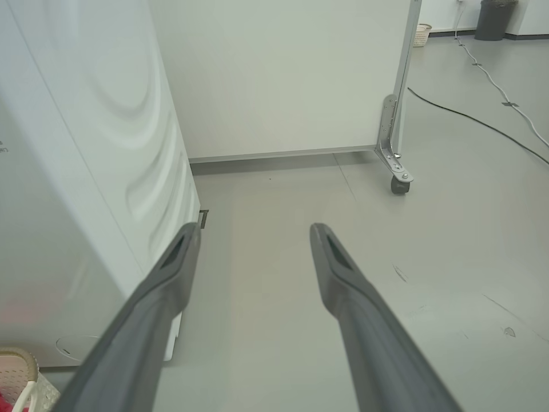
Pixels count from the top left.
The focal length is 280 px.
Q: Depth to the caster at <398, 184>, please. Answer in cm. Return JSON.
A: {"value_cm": 82.1}
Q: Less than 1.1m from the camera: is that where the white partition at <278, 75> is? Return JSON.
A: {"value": true}
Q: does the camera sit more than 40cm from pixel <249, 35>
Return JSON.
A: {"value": true}
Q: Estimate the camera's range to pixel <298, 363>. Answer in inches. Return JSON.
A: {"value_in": 18.6}
